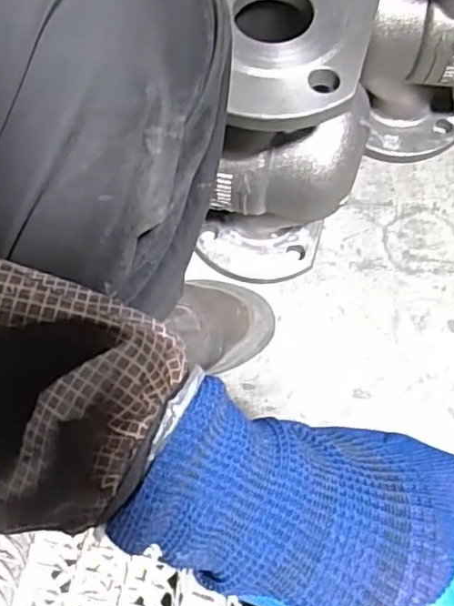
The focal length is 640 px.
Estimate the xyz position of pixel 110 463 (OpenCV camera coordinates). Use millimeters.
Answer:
(-33, 45, 181)

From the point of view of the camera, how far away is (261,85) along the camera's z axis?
38.1cm

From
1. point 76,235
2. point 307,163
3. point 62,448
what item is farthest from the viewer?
point 307,163

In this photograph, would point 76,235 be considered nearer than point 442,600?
No

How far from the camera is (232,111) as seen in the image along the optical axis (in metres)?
0.373

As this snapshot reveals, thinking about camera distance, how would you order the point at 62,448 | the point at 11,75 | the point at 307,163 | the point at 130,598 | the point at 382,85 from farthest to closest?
1. the point at 382,85
2. the point at 307,163
3. the point at 130,598
4. the point at 11,75
5. the point at 62,448

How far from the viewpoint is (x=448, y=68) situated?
0.541m

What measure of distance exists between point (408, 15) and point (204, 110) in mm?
360

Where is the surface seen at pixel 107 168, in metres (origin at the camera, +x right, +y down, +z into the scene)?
(-0.043, -0.048, 0.226)

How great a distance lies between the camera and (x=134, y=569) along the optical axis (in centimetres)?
36.7

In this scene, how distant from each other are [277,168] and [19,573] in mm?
316

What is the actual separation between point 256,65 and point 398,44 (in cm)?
21.4

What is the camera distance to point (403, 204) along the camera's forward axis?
65.2 centimetres

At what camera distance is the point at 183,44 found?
20.3 centimetres

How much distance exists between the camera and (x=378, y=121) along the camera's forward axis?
65.2cm

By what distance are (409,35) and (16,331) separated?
479 mm

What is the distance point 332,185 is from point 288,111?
12.1 centimetres

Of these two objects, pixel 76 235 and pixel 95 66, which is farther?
pixel 76 235

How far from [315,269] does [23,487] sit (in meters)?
0.484

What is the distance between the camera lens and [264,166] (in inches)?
18.71

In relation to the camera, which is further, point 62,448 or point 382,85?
point 382,85

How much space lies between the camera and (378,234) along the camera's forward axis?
0.643 m

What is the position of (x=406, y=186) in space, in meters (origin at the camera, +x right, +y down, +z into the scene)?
(0.184, -0.121, 0.657)
